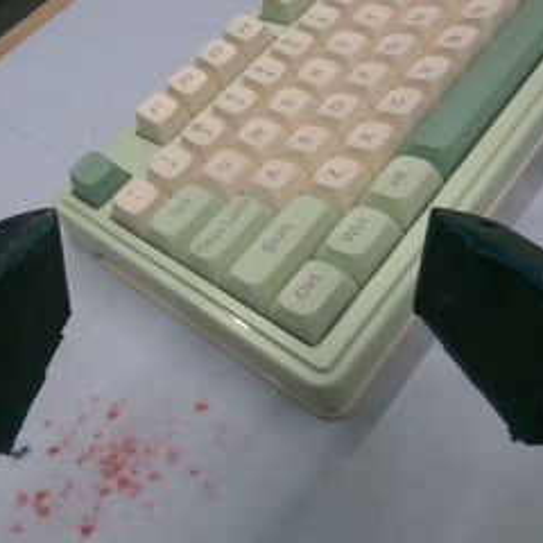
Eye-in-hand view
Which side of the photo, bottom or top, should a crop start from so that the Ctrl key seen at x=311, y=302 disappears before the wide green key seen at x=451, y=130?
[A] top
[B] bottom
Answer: B
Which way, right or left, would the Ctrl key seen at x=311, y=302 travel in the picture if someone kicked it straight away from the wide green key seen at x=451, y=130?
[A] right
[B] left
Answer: B
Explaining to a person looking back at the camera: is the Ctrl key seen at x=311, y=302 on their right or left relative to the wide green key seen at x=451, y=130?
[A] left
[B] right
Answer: B
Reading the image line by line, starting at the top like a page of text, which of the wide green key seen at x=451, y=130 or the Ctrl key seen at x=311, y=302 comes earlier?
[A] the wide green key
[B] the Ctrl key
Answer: A
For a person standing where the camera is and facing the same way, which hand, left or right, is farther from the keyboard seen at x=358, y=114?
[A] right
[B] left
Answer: B
